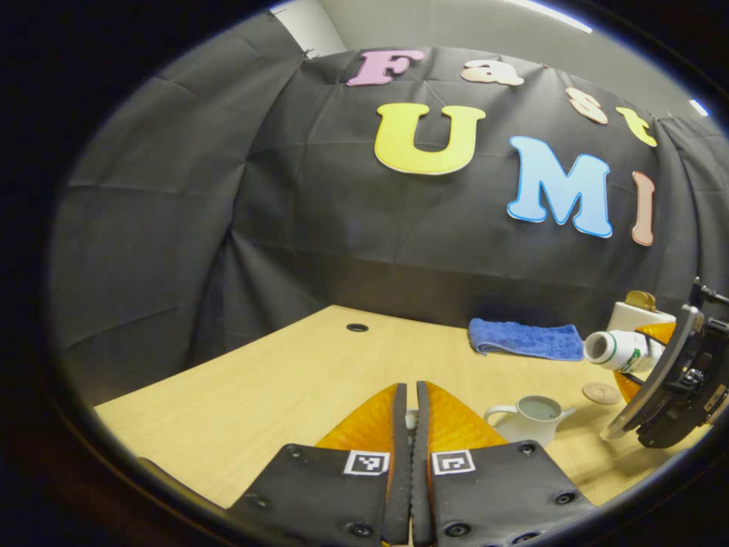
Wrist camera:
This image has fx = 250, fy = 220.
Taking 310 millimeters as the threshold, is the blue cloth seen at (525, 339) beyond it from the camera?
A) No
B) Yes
B
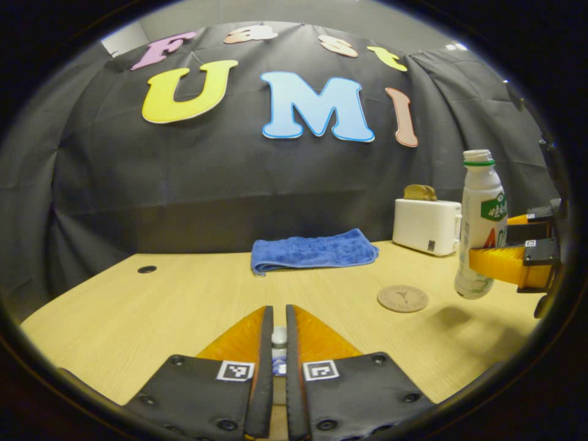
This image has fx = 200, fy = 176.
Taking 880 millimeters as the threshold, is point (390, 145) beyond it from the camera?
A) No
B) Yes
A
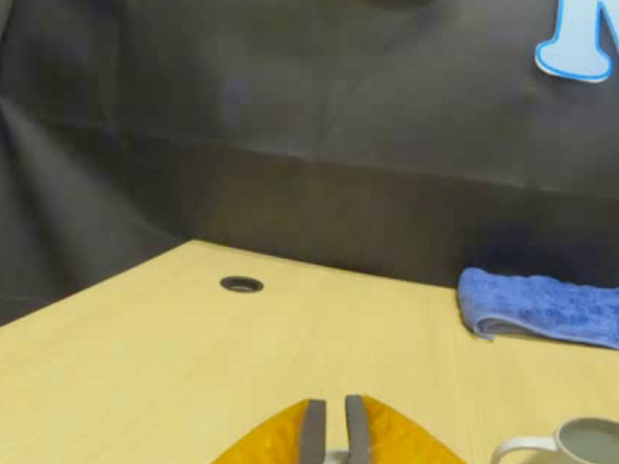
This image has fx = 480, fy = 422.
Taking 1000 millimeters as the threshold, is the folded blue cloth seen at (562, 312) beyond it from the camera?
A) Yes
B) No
B
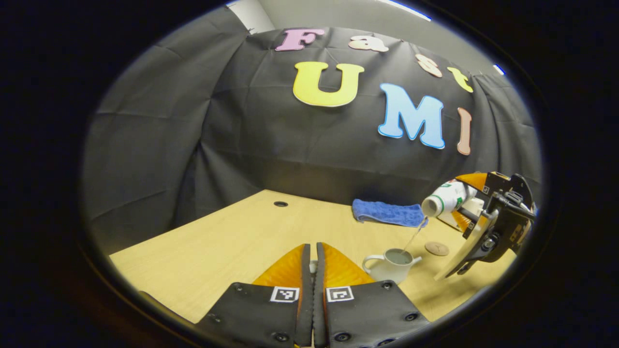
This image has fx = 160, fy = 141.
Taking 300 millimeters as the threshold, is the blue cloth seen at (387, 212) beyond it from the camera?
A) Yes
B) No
A
